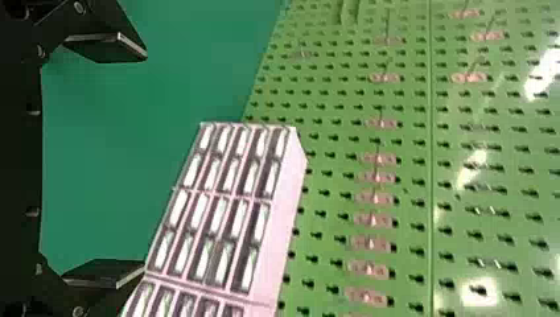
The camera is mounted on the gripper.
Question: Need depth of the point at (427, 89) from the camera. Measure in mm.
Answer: 720 mm

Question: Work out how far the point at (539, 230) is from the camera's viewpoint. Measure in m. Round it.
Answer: 0.52 m

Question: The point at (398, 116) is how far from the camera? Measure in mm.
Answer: 701 mm

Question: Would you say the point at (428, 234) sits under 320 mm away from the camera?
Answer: no

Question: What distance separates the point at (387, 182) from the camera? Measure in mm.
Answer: 629 mm

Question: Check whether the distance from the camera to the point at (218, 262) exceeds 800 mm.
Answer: no

